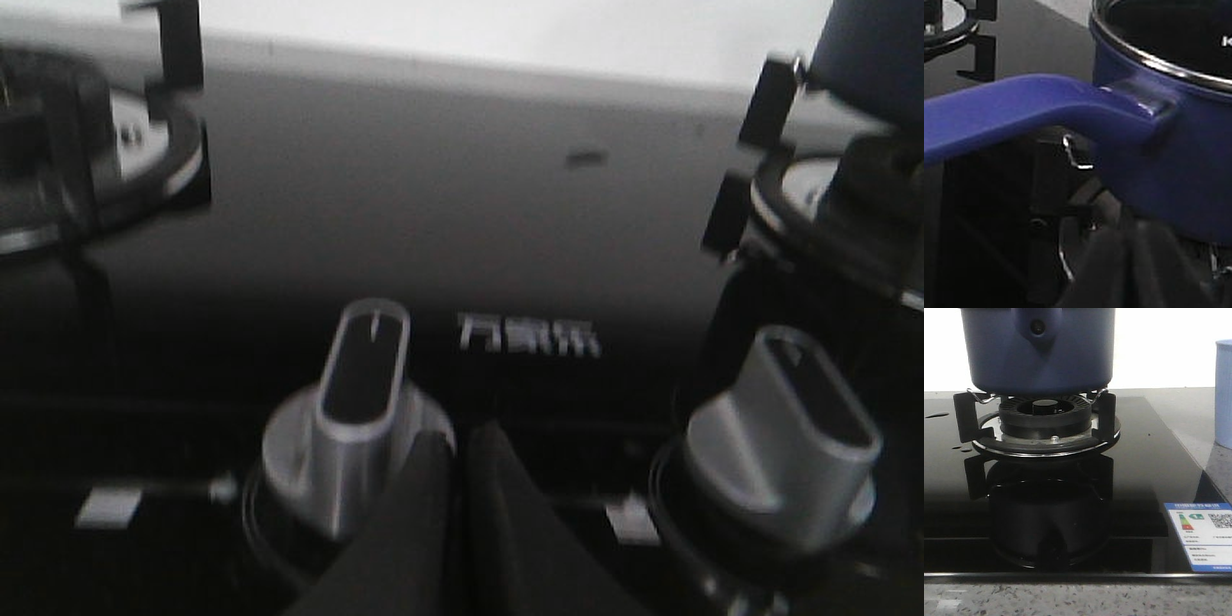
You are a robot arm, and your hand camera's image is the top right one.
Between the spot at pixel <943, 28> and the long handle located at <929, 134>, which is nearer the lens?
The long handle located at <929, 134>
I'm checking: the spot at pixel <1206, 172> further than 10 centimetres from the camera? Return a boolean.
True
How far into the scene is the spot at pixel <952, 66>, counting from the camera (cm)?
Approx. 65.8 centimetres
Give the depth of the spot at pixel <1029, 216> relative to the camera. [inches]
Approx. 18.6 inches
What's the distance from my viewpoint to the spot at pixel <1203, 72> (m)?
Approx. 0.312 metres
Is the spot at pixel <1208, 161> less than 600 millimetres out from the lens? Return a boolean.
True
